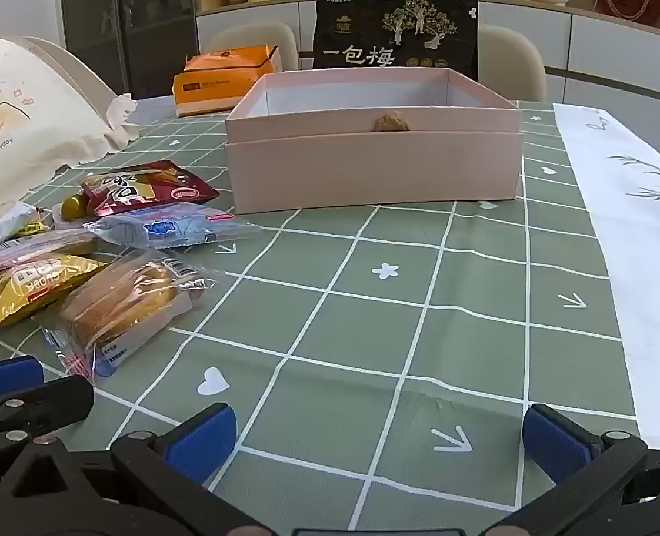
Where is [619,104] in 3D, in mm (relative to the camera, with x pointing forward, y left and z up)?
(1008, -815, 500)

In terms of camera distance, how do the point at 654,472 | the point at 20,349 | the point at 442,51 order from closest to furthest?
the point at 654,472, the point at 20,349, the point at 442,51

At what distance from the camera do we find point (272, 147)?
0.262 m

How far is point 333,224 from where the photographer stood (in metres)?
0.272

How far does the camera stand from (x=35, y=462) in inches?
2.61

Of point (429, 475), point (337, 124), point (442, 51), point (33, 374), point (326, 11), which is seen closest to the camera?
point (429, 475)

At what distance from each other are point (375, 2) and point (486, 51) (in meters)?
0.387

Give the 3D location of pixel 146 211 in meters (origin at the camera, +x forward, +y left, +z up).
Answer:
(0.270, 0.121, 0.038)

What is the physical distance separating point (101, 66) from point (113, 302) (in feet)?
6.417

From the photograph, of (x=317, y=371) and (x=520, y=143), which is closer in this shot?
(x=317, y=371)

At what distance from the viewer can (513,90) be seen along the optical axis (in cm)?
77.1

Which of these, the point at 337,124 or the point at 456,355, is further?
the point at 337,124

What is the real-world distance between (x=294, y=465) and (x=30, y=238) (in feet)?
0.747

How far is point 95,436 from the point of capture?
0.149 meters

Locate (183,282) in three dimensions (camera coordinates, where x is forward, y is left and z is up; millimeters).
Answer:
(209, 73, -6)

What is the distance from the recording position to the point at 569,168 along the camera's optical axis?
0.345 metres

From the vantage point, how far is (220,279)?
23.4cm

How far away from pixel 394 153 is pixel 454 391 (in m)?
0.164

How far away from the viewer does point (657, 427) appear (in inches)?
5.01

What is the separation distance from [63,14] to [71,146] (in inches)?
72.44

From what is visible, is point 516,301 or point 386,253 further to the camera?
point 386,253

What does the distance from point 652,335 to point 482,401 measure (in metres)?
0.103

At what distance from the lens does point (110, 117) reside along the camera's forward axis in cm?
60.5
